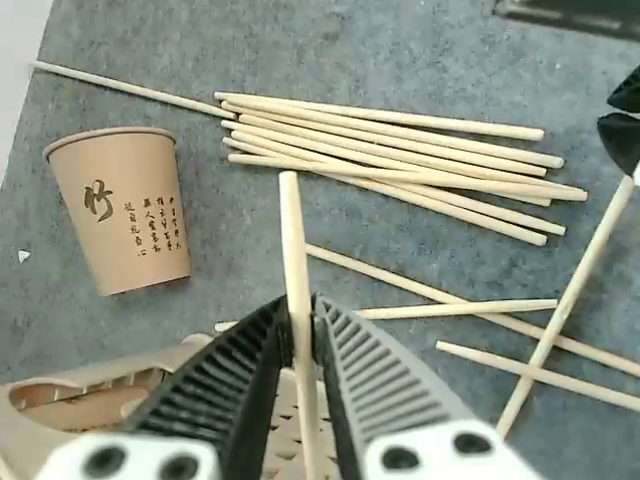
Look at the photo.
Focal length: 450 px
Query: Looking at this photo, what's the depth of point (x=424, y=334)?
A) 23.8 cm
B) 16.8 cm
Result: A) 23.8 cm
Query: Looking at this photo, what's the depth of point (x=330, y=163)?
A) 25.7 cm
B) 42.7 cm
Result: A) 25.7 cm
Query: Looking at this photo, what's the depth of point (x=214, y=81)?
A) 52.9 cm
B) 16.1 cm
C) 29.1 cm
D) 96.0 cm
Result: C) 29.1 cm
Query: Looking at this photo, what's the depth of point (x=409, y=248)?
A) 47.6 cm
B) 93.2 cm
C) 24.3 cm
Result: C) 24.3 cm
